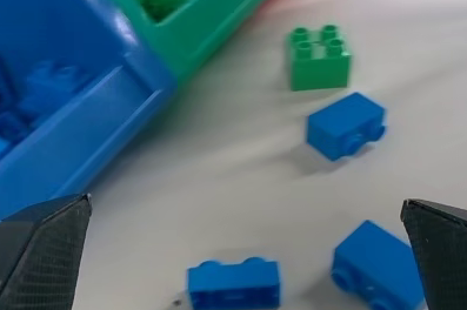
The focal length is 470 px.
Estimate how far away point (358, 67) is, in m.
0.267
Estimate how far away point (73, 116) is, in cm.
18.6
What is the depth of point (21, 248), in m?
0.070
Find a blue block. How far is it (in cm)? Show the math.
Location: (349, 123)
Edge pixels: (311, 145), (382, 108)
Apparent size = sqrt((382 - 311)**2 + (145 - 108)**2) = 80 px
Real size ~ 3.7 cm
Depth = focal length * real size / apparent size = 470 * 3.7 / 80 = 21.7 cm
